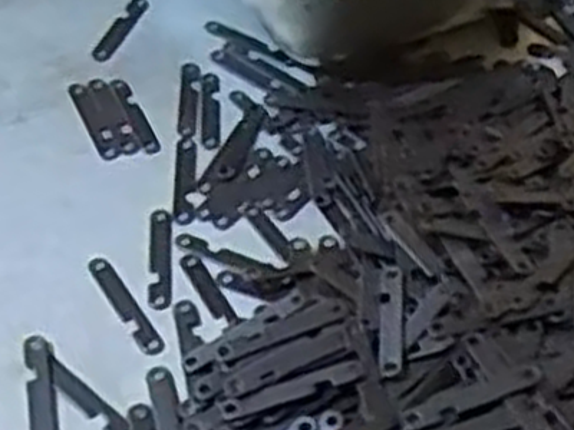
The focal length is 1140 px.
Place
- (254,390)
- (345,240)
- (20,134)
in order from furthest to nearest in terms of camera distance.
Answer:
(20,134) → (345,240) → (254,390)

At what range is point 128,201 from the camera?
1.577 ft

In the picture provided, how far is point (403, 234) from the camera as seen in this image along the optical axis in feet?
1.493

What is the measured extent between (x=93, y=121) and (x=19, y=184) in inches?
1.88

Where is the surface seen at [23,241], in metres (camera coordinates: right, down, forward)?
(-0.104, 0.010, 0.466)

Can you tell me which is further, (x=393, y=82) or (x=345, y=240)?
(x=393, y=82)

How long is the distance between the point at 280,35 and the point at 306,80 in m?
0.027

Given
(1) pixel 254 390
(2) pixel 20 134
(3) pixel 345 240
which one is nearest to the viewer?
(1) pixel 254 390

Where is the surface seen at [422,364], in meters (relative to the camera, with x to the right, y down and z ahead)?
(0.049, 0.054, 0.413)

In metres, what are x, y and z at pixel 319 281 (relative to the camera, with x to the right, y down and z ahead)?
(0.013, 0.026, 0.448)

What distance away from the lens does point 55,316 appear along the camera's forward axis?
0.434m

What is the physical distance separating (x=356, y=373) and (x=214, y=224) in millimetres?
102

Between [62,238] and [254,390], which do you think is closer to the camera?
[254,390]

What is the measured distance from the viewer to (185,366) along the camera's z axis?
421 millimetres

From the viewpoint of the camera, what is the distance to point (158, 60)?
542 mm

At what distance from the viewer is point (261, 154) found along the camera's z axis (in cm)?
50.8

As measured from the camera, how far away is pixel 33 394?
0.414 m

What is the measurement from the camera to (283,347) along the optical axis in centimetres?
41.9

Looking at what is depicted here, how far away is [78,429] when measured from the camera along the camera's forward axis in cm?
40.5

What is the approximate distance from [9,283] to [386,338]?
0.147 meters

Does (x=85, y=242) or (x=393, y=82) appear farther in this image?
(x=393, y=82)

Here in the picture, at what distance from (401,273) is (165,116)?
0.458ft

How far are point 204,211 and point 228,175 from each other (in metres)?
0.025
